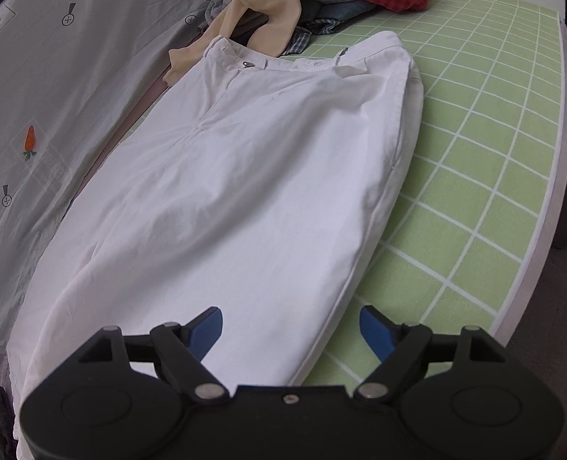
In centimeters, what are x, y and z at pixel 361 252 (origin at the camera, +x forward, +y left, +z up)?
(14.0, -4.0, -1.2)

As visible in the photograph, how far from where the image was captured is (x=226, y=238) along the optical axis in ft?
0.663

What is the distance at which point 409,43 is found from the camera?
0.268m

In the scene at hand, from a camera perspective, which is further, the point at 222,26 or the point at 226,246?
the point at 222,26

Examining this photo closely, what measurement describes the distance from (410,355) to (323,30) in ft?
1.480

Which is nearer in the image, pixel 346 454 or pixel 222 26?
pixel 346 454

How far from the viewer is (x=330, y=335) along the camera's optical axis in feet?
0.476

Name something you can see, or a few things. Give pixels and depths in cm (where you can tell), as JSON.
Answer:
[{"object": "white trousers", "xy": [232, 192], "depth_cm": 21.1}, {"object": "light green sheet", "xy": [486, 177], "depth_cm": 15.9}, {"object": "grey cover", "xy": [63, 106]}]

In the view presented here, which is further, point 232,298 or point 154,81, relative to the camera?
point 154,81

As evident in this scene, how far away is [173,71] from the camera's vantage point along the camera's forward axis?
46.2cm

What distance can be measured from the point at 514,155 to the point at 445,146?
60mm

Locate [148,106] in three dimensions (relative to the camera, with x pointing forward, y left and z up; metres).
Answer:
(0.532, 0.305, 0.281)

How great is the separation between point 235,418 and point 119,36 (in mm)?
690

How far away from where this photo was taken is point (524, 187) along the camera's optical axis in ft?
0.462

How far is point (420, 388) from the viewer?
5.0cm

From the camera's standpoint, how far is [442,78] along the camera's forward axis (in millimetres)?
220

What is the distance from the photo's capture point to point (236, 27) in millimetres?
405

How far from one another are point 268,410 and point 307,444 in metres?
0.012
